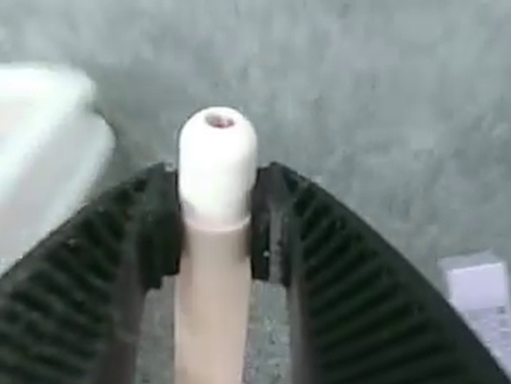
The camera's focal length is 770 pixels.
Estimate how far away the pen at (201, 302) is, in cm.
14.6
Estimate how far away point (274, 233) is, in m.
0.128
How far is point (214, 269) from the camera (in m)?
0.135
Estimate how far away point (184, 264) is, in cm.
13.7
